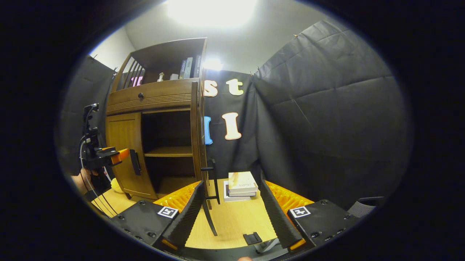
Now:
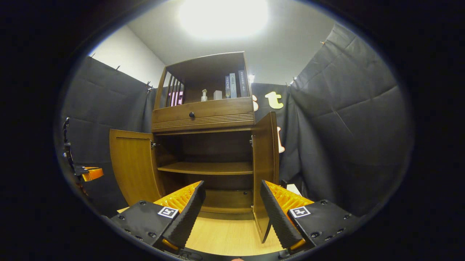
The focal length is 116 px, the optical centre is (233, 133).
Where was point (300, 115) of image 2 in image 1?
[259, 102]
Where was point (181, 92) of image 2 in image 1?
[141, 77]
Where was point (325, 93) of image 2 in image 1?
[286, 81]
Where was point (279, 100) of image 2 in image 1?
[239, 87]
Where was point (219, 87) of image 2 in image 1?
[177, 70]
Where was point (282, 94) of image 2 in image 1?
[244, 81]
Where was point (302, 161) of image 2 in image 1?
[260, 148]
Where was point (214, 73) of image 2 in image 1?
[174, 57]
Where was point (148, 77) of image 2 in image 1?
[116, 64]
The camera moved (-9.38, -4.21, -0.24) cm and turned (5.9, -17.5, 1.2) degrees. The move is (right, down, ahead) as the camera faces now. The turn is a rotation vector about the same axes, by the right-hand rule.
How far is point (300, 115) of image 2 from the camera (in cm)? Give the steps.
In image 1: (259, 102)
Lens distortion: too large to triangulate
Depth ~ 110.9 cm
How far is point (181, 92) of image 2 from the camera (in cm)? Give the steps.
In image 1: (141, 77)
Lens distortion: too large to triangulate
Depth ~ 90.3 cm
